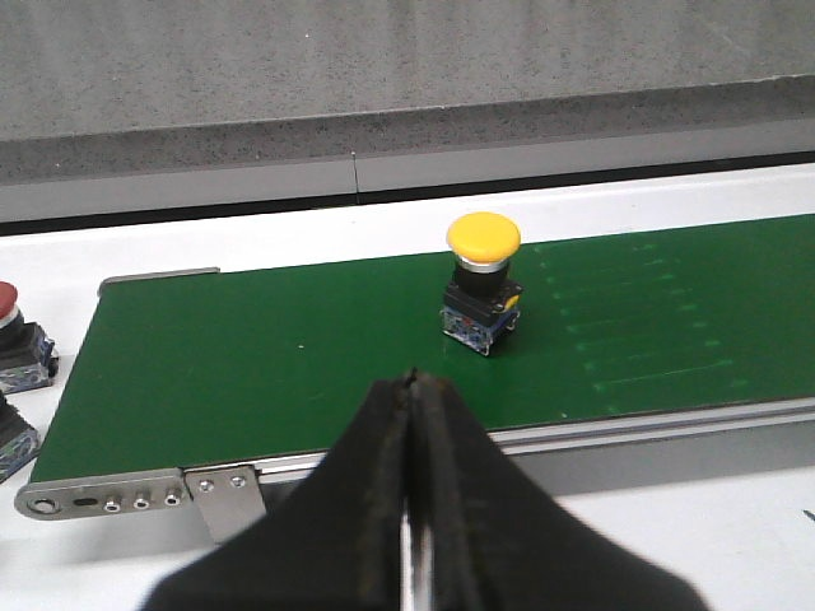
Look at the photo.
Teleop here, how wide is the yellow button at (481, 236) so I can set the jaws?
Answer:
Roughly 36 mm.
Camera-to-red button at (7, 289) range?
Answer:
Approximately 406 mm.
